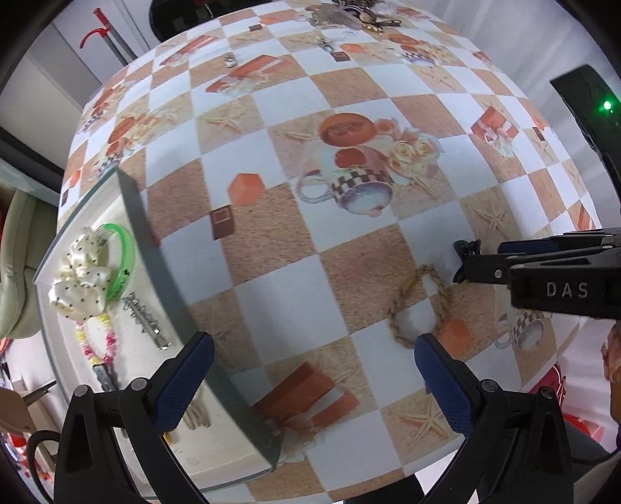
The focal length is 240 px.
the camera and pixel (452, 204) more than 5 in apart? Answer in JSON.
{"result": true}
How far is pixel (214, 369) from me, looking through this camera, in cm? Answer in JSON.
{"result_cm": 14.9}
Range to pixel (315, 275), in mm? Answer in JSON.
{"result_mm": 171}
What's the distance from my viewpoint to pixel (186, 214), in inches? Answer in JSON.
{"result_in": 7.2}
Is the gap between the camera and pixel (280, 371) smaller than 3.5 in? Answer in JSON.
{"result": false}
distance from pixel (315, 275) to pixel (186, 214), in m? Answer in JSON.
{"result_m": 0.122}
